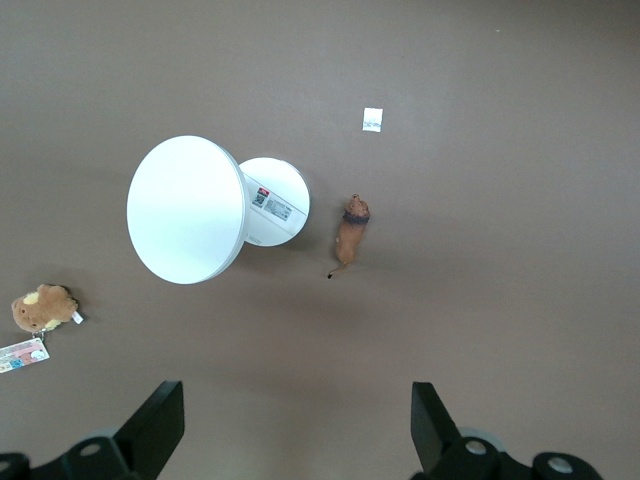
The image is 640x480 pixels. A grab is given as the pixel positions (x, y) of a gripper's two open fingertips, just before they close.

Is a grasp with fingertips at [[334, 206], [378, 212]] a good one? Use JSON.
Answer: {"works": true}

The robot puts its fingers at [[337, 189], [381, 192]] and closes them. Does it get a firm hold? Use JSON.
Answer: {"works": false, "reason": "slips"}

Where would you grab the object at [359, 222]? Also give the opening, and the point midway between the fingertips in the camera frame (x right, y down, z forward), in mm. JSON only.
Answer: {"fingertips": [[335, 217], [371, 229]], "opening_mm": 49, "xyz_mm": [39, -27, 503]}

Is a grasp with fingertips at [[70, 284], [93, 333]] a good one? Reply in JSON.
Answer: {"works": false, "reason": "slips"}

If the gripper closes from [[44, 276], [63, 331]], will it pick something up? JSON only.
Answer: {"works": true}

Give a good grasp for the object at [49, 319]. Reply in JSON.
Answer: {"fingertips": [[35, 281], [66, 328]]}

